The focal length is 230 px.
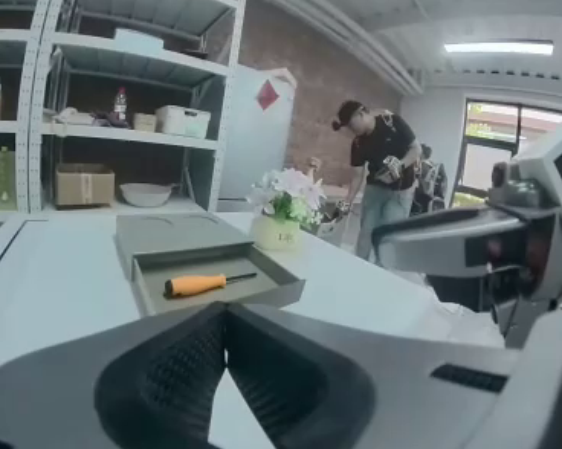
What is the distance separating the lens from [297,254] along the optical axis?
0.570 m

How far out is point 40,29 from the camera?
405mm

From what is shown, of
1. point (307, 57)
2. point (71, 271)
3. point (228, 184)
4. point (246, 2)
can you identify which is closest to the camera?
point (71, 271)

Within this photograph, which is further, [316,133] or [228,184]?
[316,133]

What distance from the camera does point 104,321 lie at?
0.218 metres

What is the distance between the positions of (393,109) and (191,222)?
4.561m

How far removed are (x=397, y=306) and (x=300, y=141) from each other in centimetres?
237.6

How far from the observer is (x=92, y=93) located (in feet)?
3.426

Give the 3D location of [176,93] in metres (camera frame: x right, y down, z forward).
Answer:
(-0.760, -1.003, 1.453)

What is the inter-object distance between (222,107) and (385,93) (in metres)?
3.588

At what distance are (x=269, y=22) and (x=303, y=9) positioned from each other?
1.207 ft

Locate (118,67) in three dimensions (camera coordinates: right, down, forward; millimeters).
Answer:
(-940, -954, 963)

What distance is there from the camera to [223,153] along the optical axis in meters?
1.238

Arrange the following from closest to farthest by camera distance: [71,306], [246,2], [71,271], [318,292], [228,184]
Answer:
[71,306] → [71,271] → [318,292] → [228,184] → [246,2]

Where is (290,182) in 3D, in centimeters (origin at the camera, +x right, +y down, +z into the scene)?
(2.2, -8.7, 48.6)

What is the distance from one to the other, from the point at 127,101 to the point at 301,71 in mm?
1853

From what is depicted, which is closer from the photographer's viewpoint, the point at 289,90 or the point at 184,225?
the point at 184,225

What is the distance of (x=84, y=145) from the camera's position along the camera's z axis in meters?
1.136

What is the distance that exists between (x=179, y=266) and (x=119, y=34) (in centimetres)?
111.3

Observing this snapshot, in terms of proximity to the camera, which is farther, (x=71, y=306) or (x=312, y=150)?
(x=312, y=150)

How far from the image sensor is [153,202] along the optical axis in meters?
1.123

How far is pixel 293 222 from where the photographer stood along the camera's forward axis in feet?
1.795

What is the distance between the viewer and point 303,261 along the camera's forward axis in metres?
0.534
